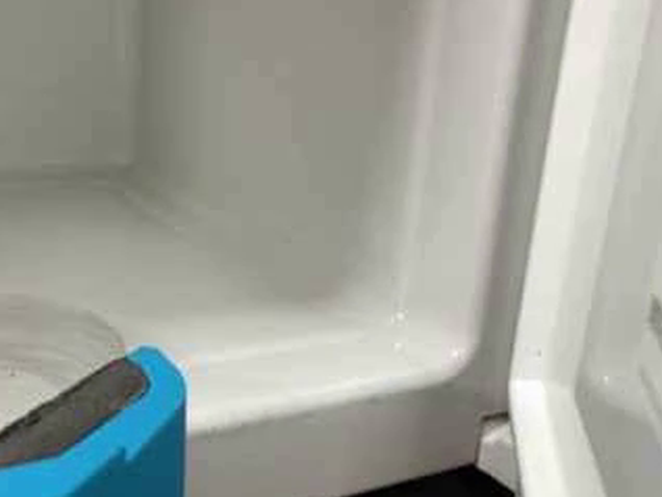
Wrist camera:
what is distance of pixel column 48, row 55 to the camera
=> 42.9 cm.
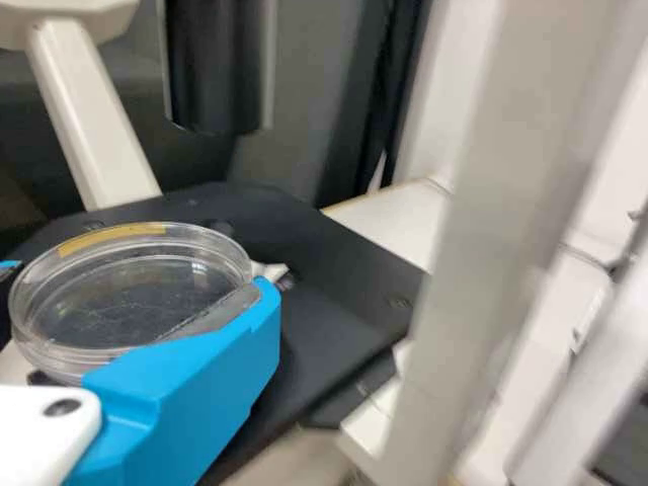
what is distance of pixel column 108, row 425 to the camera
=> 6.6 cm.
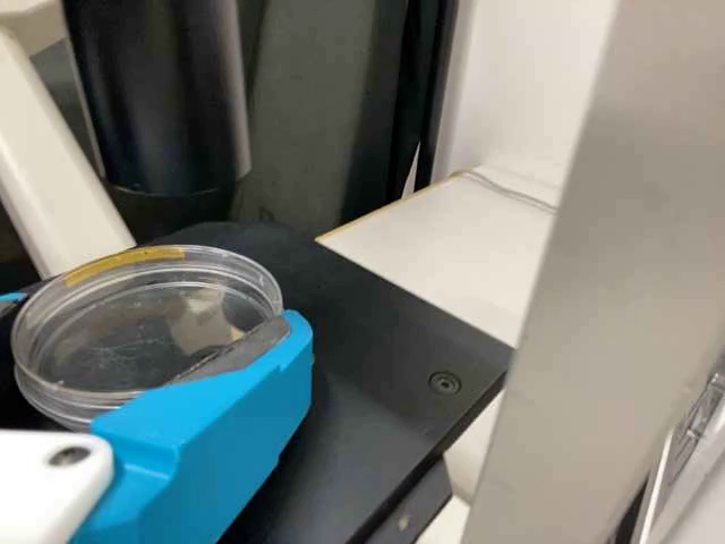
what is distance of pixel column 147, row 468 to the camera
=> 6.8 cm.
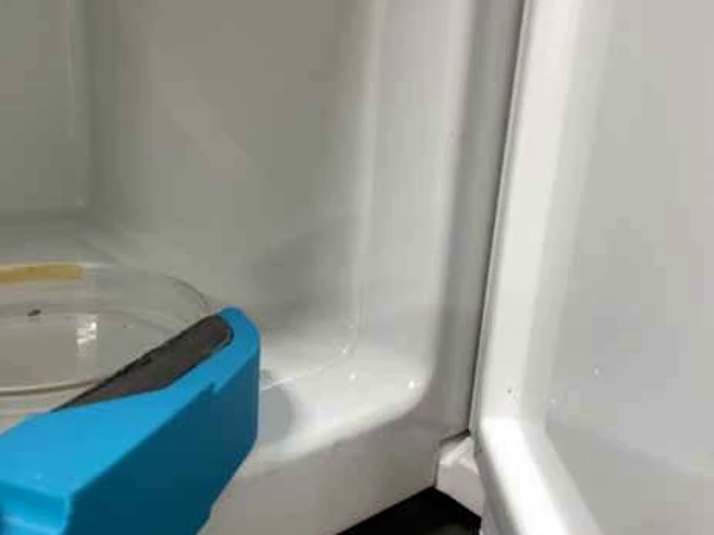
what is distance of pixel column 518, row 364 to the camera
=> 16.3 cm.
